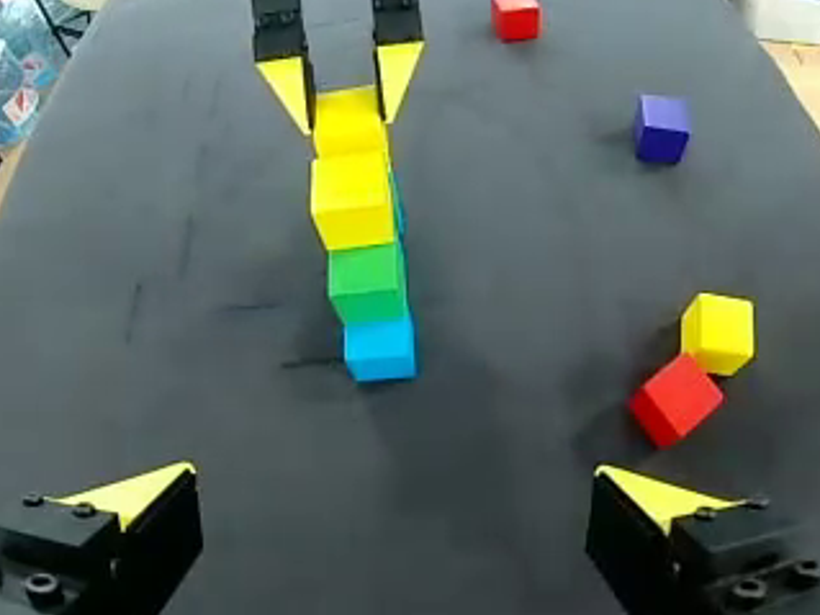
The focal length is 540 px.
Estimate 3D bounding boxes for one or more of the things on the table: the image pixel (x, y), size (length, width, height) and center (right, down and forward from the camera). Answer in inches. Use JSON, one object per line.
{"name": "red cube", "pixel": [672, 402], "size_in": [1.3, 1.2, 1.2], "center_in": [4.9, 1.9, 9.2]}
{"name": "blue cube", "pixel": [374, 353], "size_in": [1.3, 0.8, 1.3], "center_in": [-0.5, 1.0, 10.3]}
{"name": "purple cube", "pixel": [661, 132], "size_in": [1.4, 1.2, 1.2], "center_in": [6.2, -4.2, 12.0]}

